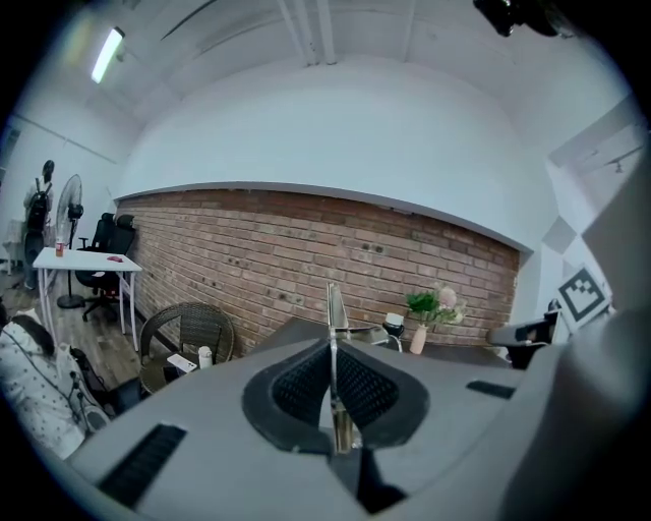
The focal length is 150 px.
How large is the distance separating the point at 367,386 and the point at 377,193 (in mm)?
725

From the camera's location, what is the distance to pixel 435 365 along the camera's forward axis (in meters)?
0.058

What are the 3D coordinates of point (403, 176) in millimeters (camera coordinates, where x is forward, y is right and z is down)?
(638, 361, -405)

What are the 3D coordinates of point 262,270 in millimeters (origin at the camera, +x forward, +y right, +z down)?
(834, -370, 53)

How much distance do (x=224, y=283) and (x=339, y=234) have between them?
0.769 m

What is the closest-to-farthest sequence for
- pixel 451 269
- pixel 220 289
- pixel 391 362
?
1. pixel 391 362
2. pixel 451 269
3. pixel 220 289

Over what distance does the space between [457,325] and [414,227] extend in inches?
24.08

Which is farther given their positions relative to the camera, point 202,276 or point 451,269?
point 202,276

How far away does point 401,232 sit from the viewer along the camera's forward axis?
76.1cm

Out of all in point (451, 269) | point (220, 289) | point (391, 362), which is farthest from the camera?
point (220, 289)

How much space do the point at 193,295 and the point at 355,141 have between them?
1.426m

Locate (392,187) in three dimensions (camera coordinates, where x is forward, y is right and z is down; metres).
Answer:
(0.644, 0.298, -0.341)

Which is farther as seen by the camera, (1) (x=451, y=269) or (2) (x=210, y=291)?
(2) (x=210, y=291)

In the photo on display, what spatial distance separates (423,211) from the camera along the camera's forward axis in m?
0.665

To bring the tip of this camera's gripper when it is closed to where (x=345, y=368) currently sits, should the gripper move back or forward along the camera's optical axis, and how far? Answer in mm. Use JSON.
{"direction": "back", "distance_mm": 24}

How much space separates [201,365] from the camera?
57.0cm

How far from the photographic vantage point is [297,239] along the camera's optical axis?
823mm

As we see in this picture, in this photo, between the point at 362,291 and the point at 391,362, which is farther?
the point at 362,291

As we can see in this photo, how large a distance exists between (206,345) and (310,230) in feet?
2.906

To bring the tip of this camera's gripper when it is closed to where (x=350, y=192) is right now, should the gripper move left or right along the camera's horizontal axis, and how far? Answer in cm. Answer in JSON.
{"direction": "right", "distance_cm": 9.9}

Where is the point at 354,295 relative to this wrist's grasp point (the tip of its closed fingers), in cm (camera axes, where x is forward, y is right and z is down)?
(65.7, 12.8, 12.5)

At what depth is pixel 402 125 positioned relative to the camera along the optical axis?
64.8 centimetres

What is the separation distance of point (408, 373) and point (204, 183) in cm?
127.8

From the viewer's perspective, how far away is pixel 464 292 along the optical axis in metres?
0.691

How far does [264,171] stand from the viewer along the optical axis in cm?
73.5

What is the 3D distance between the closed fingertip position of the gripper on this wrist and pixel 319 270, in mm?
689

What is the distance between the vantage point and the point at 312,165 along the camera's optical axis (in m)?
0.700
